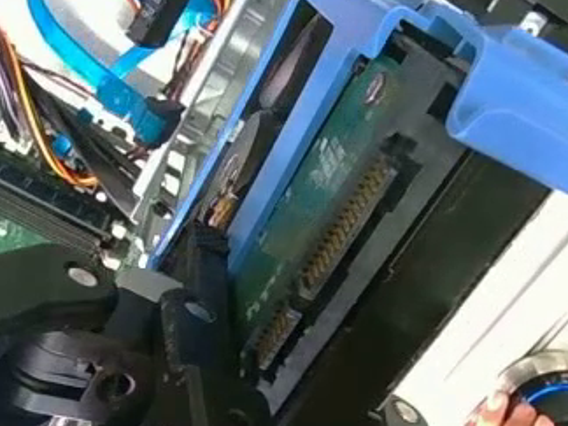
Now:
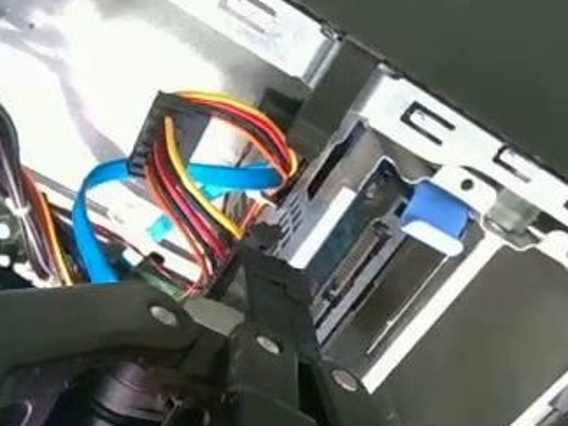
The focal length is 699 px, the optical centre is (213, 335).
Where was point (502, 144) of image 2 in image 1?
out of view
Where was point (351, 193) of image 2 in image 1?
out of view
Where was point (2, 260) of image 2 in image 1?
out of view
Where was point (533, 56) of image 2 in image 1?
out of view
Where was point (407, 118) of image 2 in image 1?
out of view
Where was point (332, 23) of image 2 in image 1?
out of view
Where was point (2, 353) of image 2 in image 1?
on the gripper
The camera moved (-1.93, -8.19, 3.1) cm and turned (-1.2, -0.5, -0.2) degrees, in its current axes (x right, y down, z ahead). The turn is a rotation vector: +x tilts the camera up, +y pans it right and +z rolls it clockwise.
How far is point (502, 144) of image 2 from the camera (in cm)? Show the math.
Same point in image 1: out of view, so can't triangulate
Depth ≈ 15.4 cm
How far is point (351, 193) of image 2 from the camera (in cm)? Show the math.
Same point in image 1: out of view, so can't triangulate
Depth ≈ 18.6 cm
